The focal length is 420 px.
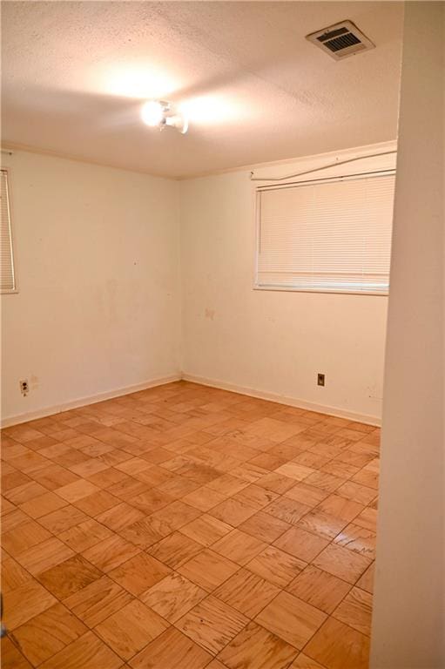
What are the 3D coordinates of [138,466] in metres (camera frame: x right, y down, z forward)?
(-0.59, 0.92, 2.91)

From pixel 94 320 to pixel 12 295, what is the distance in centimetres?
82

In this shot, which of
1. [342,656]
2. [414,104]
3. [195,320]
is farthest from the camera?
[195,320]

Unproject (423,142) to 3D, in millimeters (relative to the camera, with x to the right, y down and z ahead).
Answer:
(511, -488, 1064)

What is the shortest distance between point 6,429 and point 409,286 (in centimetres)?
348

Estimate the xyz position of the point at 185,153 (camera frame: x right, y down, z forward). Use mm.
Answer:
(-311, -1538, 3566)

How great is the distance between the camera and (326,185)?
367 cm

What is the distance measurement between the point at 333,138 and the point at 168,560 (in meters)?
3.02

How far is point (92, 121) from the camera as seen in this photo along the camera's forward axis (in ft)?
8.93

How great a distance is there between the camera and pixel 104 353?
4258 millimetres

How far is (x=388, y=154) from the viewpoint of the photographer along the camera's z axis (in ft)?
10.8

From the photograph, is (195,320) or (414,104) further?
(195,320)

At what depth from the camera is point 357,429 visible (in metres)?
3.59

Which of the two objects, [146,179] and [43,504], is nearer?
[43,504]

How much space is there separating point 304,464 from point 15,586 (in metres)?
1.86

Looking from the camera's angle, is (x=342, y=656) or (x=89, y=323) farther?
(x=89, y=323)

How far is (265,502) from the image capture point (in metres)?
2.47

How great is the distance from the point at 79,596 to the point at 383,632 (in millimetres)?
1210

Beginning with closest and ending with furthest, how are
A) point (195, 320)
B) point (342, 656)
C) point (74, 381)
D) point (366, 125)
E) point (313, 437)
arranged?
1. point (342, 656)
2. point (366, 125)
3. point (313, 437)
4. point (74, 381)
5. point (195, 320)

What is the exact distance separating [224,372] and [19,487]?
2494mm

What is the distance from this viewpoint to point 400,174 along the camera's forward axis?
44.0 inches

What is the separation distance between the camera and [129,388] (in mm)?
4543

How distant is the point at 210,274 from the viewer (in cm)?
465
